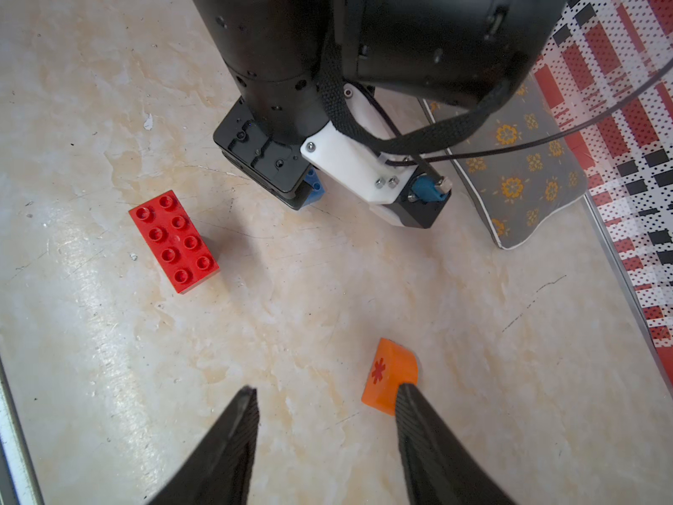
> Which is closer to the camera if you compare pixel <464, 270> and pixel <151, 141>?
pixel <151, 141>
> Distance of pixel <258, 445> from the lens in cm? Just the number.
26.1
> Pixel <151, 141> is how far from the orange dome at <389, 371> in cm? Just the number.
31.7
